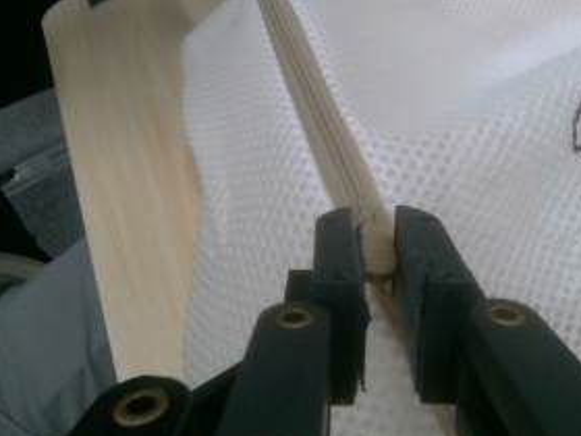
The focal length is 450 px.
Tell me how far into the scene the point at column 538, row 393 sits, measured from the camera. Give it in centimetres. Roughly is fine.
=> It's 5 centimetres away.
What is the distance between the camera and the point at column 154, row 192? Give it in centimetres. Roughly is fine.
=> Roughly 25 centimetres from the viewpoint.
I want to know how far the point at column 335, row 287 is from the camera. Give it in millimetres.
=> Depth: 76 millimetres.
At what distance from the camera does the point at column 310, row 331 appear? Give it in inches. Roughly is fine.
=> Around 3 inches.
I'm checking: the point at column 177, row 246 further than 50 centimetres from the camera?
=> Nope.
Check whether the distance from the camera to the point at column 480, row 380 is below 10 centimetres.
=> Yep.
